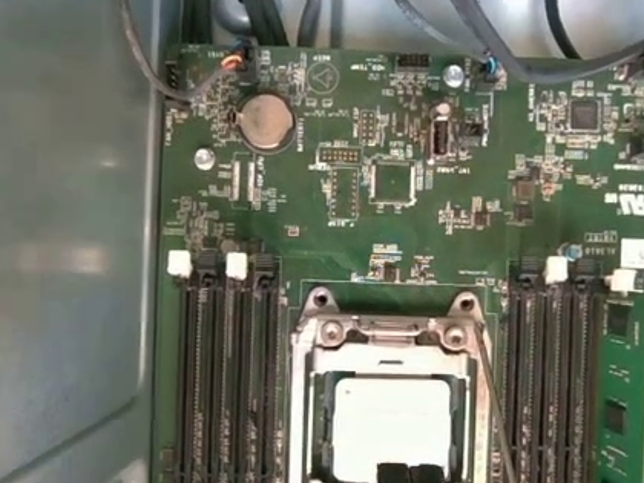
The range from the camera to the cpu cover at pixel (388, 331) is 8.9 inches.
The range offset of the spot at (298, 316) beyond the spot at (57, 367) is 2.5 inches.
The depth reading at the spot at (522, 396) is 8.8 inches.
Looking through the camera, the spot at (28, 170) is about 6.1 inches away.
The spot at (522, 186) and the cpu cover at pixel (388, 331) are 3.0 inches apart.
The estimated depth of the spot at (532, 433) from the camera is 8.8 inches.
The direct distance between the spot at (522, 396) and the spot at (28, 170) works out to 7.1 inches.
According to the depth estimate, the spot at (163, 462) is 9.2 inches from the camera.
